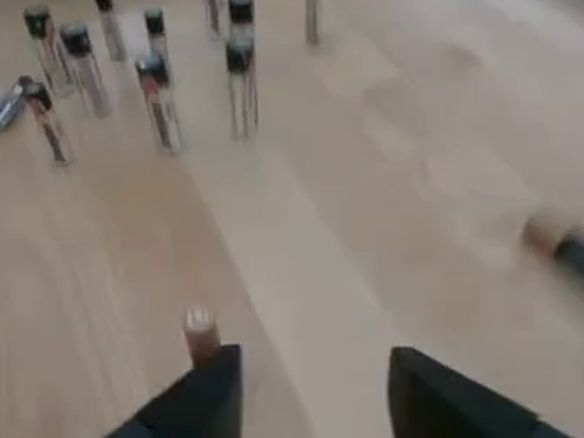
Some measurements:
Which gripper-frame move puts the fingers right at the black-and-silver battery @ (74,34)?
=> left 10.9 centimetres, up 6.6 centimetres, forward 21.5 centimetres
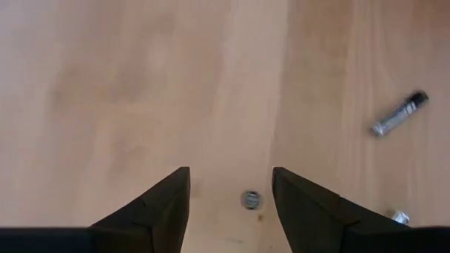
Which gripper-frame move puts the fingers right at the silver-and-black cylindrical battery @ (417,99)?
=> right 13.3 centimetres, up 2.2 centimetres, forward 7.1 centimetres
